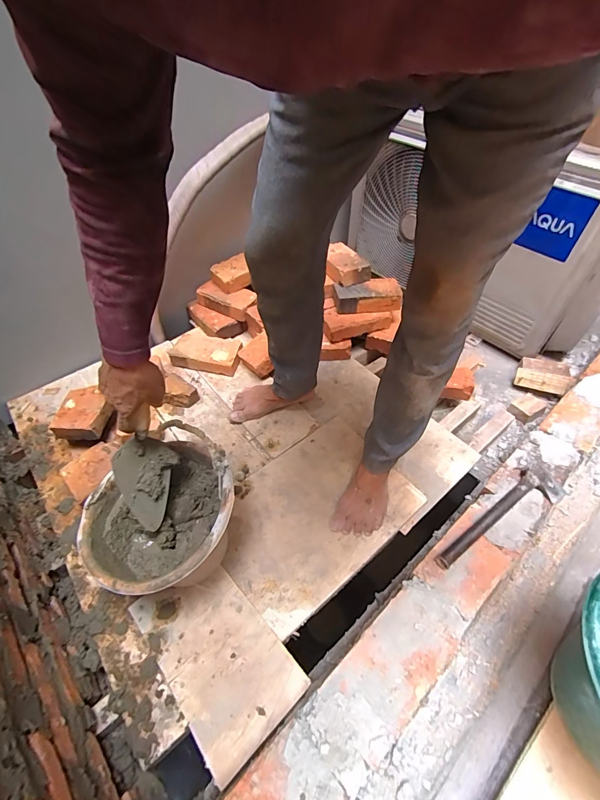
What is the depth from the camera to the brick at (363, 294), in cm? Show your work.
Edge pixels: (333, 298), (402, 294)
Actual size parallel to the image plane ~ 20.6 cm
Apparent size = sqrt((402 - 333)**2 + (298 - 294)**2) = 69 px
Focal length ~ 360 px
Depth = focal length * actual size / apparent size = 360 * 20.6 / 69 = 107.5 cm
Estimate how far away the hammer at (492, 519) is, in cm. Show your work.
Edge pixels: (435, 559), (556, 484)
Actual size parallel to the image plane ~ 24.0 cm
Apparent size = sqrt((556 - 435)**2 + (559 - 484)**2) = 142 px
Depth = focal length * actual size / apparent size = 360 * 24.0 / 142 = 60.8 cm
